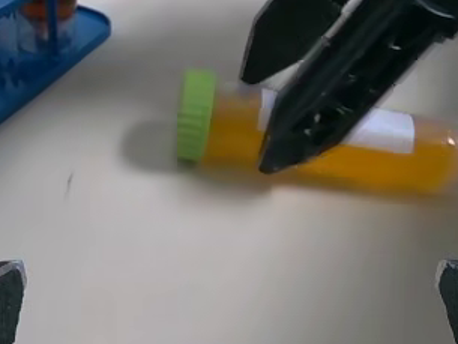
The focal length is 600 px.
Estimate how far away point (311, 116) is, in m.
0.190
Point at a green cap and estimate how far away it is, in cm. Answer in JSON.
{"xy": [198, 92], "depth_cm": 20.7}
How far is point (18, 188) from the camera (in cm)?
21.2
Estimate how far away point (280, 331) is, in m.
0.176
